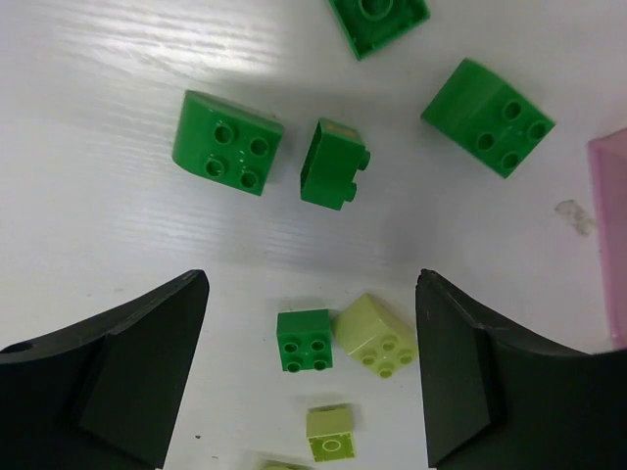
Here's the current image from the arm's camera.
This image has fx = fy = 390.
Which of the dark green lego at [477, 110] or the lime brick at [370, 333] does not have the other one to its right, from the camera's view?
The dark green lego
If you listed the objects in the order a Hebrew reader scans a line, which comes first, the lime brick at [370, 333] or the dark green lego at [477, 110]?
The dark green lego
